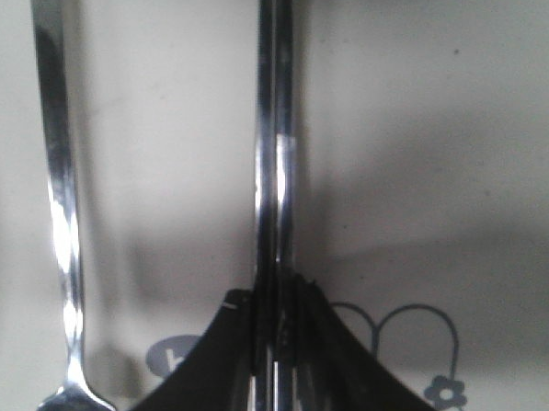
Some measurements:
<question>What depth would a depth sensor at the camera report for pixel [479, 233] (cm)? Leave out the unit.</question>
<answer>12.1</answer>
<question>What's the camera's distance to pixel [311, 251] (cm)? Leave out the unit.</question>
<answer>12.4</answer>
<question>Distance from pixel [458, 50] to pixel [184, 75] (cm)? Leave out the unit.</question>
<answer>6.7</answer>
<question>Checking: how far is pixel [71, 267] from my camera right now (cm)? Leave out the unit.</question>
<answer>12.6</answer>
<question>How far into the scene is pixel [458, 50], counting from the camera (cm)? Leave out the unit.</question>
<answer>11.0</answer>
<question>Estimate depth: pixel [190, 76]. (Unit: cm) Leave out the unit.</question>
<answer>11.4</answer>
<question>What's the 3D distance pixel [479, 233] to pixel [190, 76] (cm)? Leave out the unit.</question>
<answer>8.5</answer>
